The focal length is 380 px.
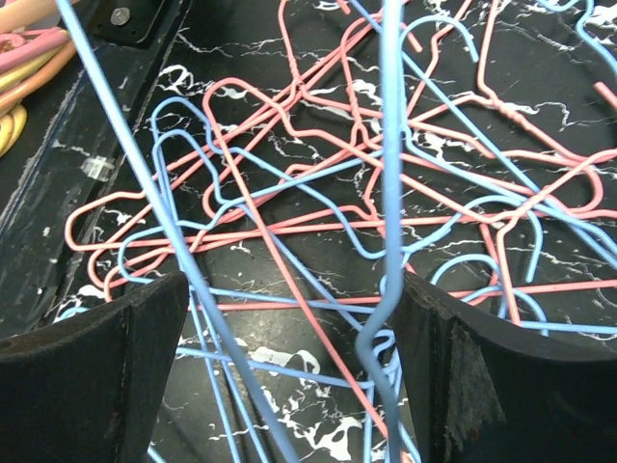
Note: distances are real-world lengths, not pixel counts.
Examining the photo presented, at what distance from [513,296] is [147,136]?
0.31 m

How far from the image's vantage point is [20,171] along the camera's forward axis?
340 mm

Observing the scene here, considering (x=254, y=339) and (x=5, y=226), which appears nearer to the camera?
(x=254, y=339)

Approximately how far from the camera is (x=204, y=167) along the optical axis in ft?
1.01

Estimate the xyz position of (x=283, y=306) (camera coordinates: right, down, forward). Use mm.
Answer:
(-18, 51, 271)

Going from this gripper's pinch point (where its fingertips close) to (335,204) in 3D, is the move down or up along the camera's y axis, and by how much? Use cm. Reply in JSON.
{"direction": "up", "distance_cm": 3.8}

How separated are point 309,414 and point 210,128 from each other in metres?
0.22

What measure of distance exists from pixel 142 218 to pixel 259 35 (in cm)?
18.9

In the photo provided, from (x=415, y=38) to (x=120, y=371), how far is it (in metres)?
0.30

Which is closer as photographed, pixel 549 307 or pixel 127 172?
pixel 549 307

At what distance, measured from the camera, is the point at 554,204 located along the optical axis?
9.41 inches

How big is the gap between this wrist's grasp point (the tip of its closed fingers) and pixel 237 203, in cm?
13.2

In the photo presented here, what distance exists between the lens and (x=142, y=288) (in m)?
0.12

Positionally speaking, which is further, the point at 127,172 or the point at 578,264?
the point at 127,172

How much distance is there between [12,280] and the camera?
12.63 inches

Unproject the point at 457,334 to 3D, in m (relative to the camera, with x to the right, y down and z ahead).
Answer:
(0.035, 0.023, 0.089)

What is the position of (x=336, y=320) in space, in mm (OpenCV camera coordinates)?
(19, 59, 264)

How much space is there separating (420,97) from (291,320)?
0.20 m

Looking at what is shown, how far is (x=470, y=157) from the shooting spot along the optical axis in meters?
0.28

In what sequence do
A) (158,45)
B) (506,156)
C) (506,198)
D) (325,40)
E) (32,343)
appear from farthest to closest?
(158,45)
(325,40)
(506,156)
(506,198)
(32,343)

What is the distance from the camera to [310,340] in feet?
0.87

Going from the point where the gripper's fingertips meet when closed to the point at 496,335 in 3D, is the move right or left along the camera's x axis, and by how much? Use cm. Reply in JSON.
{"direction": "right", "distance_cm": 4.9}

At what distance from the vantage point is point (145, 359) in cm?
10.8

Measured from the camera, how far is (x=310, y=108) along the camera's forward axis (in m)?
0.31

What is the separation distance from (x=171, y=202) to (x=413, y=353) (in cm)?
22.6

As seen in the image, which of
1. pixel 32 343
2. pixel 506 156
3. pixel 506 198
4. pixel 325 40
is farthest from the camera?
pixel 325 40

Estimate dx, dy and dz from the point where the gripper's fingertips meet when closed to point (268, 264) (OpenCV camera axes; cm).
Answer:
(-2.2, 0.5, 13.2)
